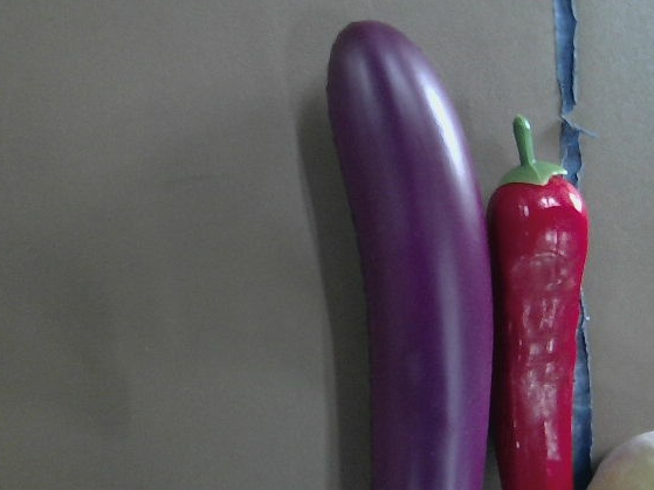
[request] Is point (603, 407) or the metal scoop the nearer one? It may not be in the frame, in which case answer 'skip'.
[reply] skip
[request] Distance from camera to point (330, 379) minus distance to the eggplant at (418, 310): what is it? A rough figure will do. It may not be in the frame, in which case answer 'skip'.
[reply] about 4 centimetres
